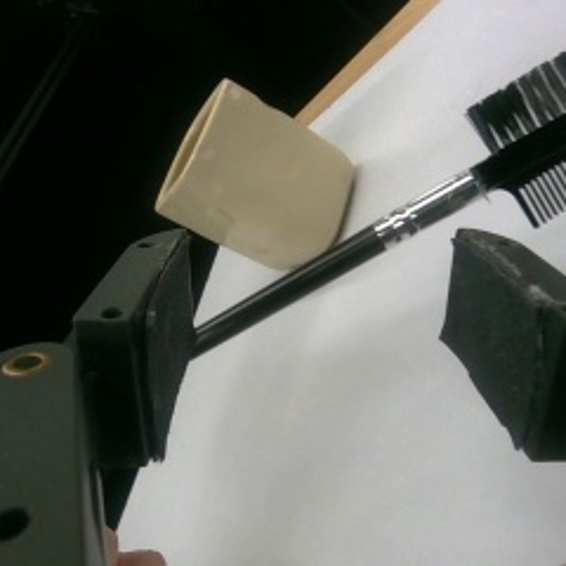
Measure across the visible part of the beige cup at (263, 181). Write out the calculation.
Actual span ≈ 9.3 cm
Opposite edges: (229, 245), (296, 121)
Span in the image = √((296 − 229)² + (245 − 121)²) = 141 px
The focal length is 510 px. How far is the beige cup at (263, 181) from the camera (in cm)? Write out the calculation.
Depth = focal length × actual span ÷ span in the image = 510 × 9.3 ÷ 141 = 33.6 cm
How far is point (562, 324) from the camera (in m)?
0.073
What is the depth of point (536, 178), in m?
0.118
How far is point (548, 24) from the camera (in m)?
0.243
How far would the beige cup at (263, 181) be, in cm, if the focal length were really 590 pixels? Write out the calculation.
Depth = focal length × actual span ÷ span in the image = 590 × 9.3 ÷ 141 = 38.9 cm
